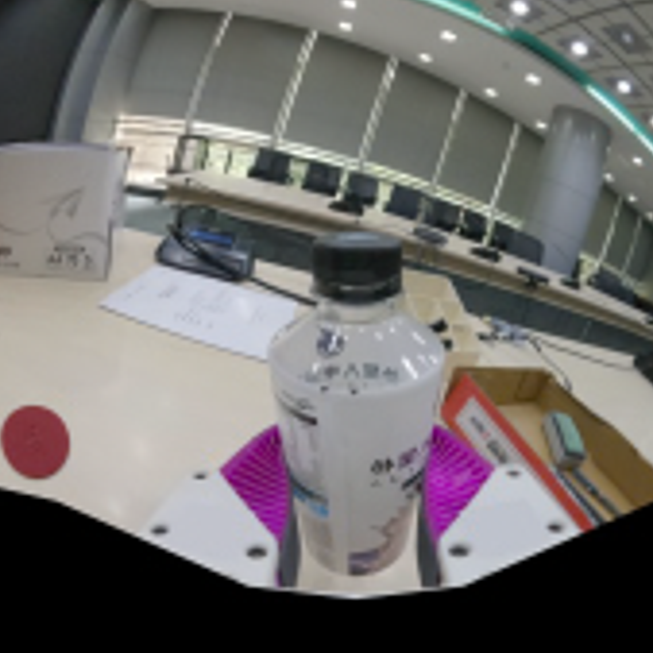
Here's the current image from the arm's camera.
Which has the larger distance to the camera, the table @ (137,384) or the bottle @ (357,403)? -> The table.
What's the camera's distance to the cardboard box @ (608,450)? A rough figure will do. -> About 0.34 m.
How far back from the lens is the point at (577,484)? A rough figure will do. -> About 0.32 m.
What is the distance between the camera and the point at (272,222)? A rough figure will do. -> About 1.71 m.
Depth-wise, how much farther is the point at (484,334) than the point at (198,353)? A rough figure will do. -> About 0.31 m.
